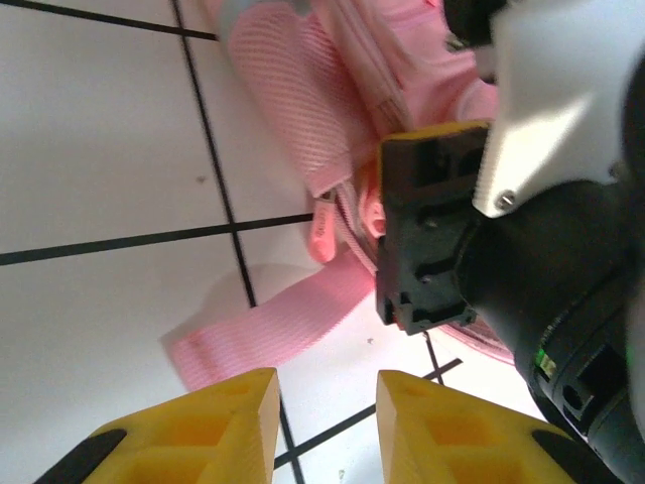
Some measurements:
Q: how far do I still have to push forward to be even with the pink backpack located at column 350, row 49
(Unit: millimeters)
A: 134 millimeters more.
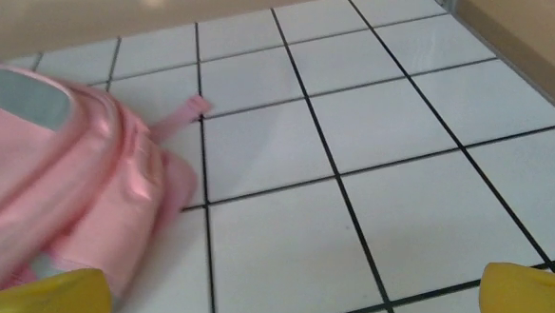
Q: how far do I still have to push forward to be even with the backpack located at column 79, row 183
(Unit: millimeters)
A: 125 millimeters more.
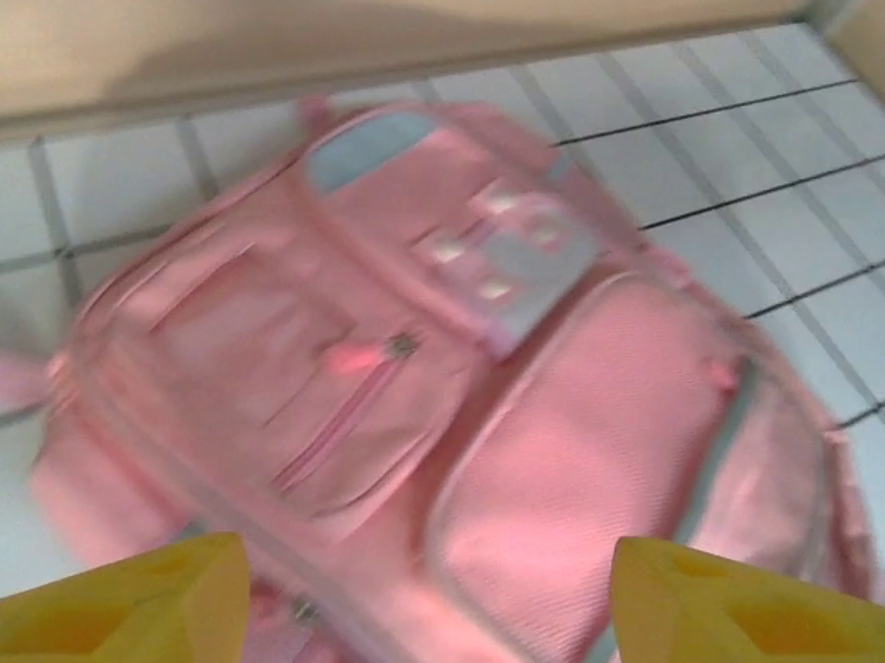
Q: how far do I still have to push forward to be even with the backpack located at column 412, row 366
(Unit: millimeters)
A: 199 millimeters more.
